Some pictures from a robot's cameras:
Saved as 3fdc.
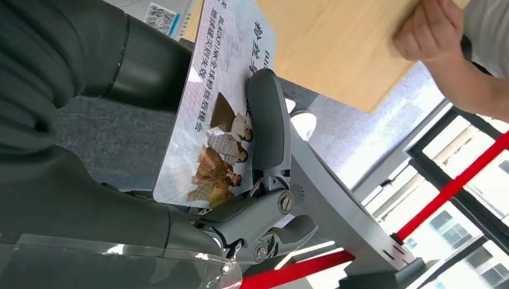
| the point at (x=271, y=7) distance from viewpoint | 1 foot |
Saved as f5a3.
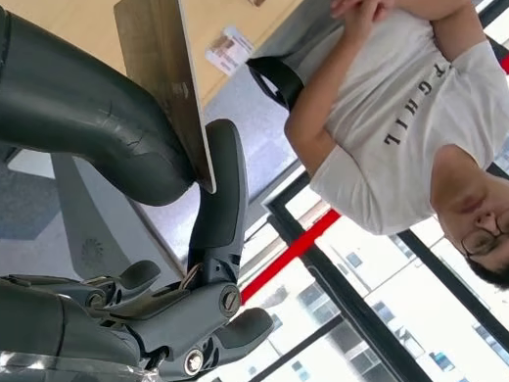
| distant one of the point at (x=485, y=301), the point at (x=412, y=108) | the point at (x=485, y=301) |
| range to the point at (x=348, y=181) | 3 feet |
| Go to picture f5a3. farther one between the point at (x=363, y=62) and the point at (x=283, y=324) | the point at (x=283, y=324) |
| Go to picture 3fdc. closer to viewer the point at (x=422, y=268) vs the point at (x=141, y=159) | the point at (x=422, y=268) |
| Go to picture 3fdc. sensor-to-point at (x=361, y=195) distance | 11 feet |
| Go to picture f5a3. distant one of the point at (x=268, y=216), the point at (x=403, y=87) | the point at (x=268, y=216) |
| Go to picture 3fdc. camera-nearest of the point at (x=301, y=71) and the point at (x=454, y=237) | the point at (x=301, y=71) |
